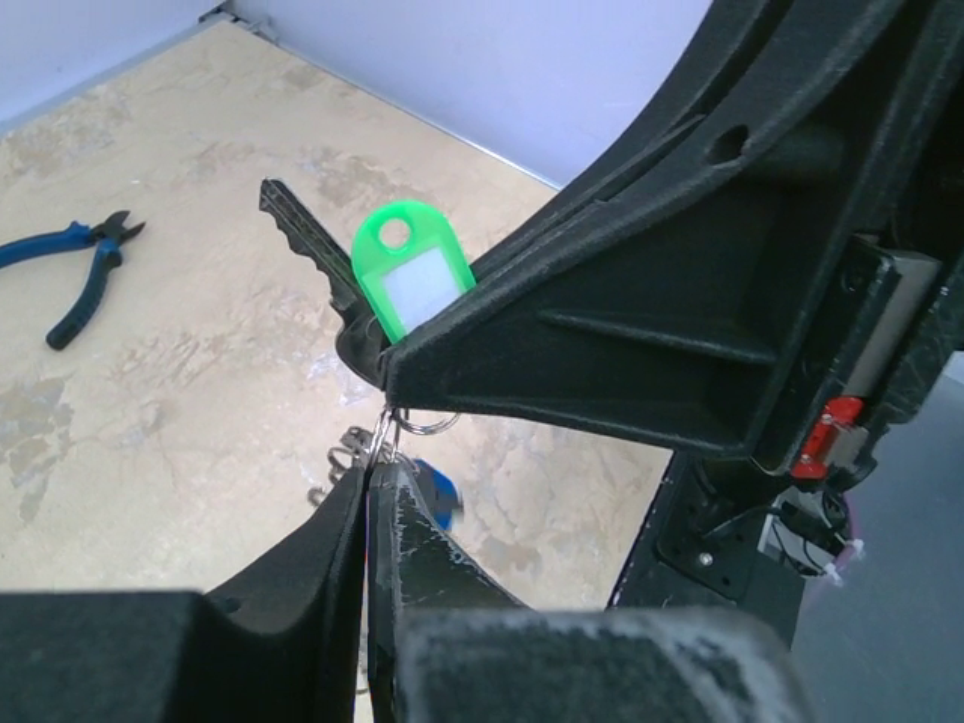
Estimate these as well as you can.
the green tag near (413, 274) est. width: 2.2cm
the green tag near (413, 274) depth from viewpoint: 13.6cm
